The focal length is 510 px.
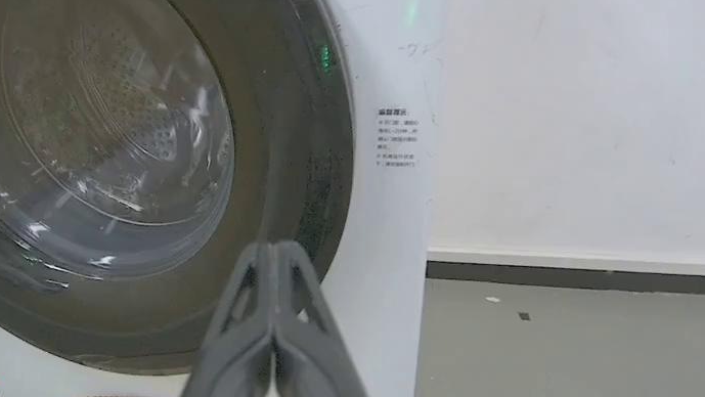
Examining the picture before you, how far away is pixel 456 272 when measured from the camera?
104.5 centimetres

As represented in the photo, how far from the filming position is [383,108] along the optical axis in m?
0.390

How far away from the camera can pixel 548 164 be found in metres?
0.946

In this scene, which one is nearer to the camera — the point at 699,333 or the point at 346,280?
the point at 346,280

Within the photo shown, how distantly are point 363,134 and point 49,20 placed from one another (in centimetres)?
29.3

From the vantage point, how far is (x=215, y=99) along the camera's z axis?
434mm

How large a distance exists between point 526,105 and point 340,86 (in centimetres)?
64.0

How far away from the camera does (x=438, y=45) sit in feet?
1.211

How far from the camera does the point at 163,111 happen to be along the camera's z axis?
17.81 inches

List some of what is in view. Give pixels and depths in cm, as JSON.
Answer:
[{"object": "door", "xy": [72, 121], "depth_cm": 46.6}]

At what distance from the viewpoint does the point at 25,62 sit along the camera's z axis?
436 mm

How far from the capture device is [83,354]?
481mm

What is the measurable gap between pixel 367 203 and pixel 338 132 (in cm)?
9.1

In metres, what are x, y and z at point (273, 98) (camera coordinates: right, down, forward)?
(-0.057, -0.072, 0.364)

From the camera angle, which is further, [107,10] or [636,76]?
[636,76]

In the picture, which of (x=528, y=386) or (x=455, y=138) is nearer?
(x=528, y=386)

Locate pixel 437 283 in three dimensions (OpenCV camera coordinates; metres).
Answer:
(0.167, 0.174, 1.049)

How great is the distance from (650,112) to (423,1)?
2.272 feet
